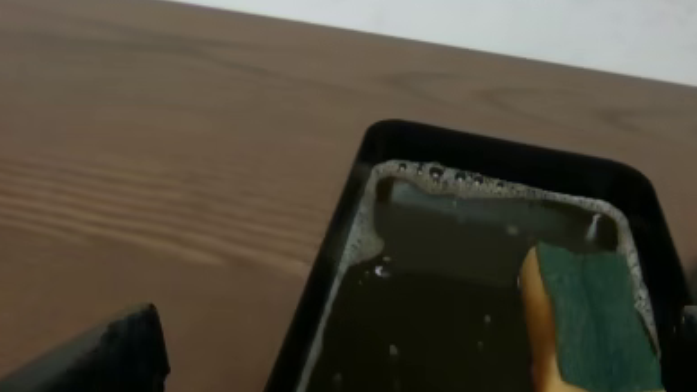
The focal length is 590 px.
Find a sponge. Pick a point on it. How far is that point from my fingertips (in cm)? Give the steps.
Where the fingertips would meet: at (410, 337), depth ≈ 9.5 cm
Sponge: at (593, 353), depth ≈ 26.4 cm
Forward = object depth - fingertip depth = 26.4 - 9.5 = 16.9 cm
Right of the fingertips ≈ 8.1 cm
Down from the fingertips ≈ 6.7 cm
Total distance = √(forward² + right² + down²) = √(16.9² + 8.1² + 6.7²) = 19.9 cm
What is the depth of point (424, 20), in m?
0.599
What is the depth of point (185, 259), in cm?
31.6
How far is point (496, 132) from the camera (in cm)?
47.7
